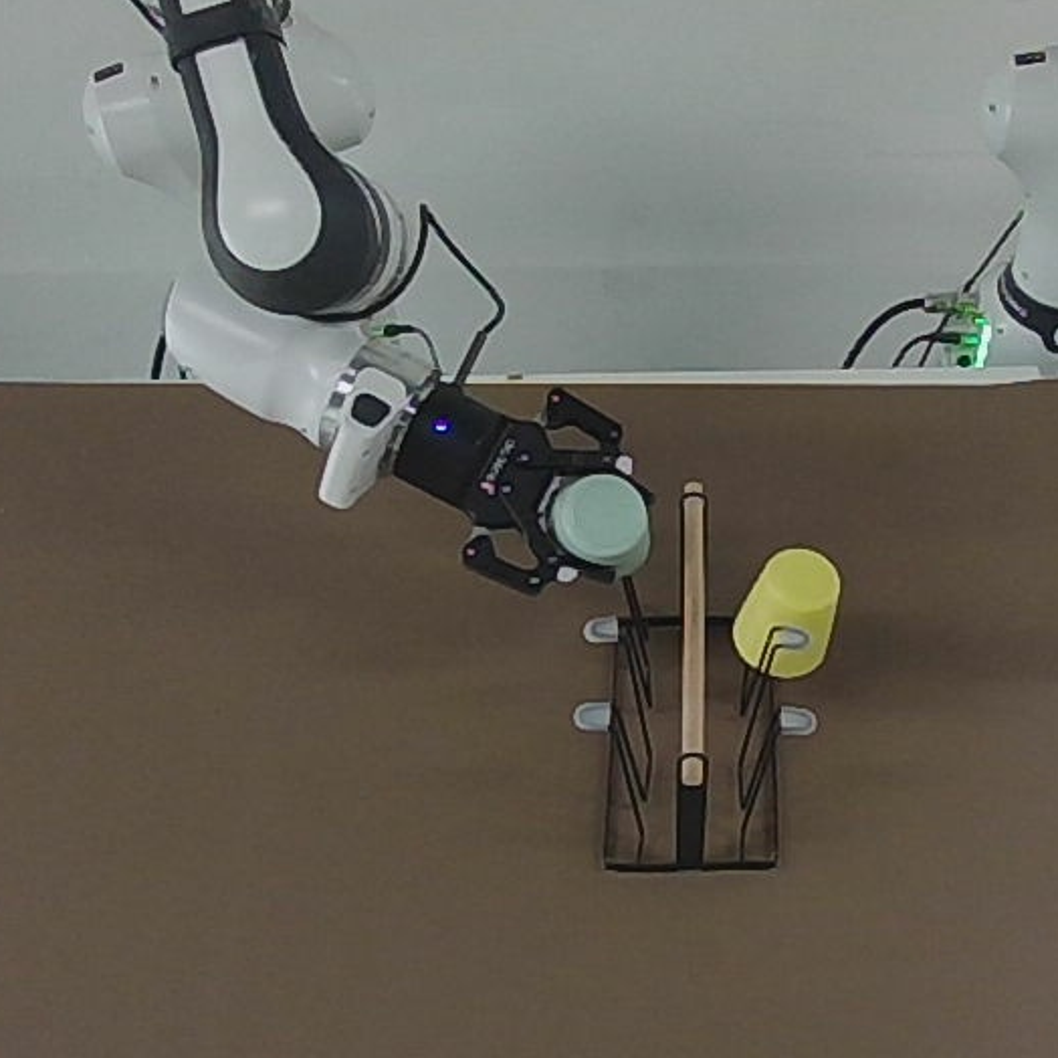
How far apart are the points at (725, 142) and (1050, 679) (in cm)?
103.2
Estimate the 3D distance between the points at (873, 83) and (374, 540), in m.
1.004
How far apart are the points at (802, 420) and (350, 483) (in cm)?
54.7
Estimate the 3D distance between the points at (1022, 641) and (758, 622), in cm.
27.4
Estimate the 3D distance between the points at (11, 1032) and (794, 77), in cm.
143.0
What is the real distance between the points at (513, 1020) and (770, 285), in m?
1.364
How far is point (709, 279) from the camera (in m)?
1.930
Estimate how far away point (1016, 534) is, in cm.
114.1
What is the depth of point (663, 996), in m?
0.886
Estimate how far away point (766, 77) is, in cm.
165.9
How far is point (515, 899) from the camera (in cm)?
92.5
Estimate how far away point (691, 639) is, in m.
0.850
